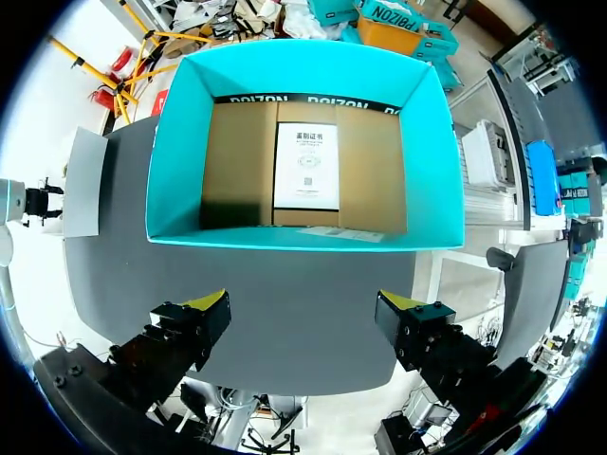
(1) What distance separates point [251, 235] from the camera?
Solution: Point [251, 235] sits about 0.249 m away.
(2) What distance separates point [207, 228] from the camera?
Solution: Point [207, 228] sits about 0.344 m away.
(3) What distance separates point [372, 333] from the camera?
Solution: Point [372, 333] sits about 0.355 m away.
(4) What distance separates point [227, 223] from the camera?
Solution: Point [227, 223] sits about 0.346 m away.
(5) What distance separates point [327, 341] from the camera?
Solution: Point [327, 341] sits about 0.353 m away.
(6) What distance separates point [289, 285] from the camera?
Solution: Point [289, 285] sits about 0.350 m away.
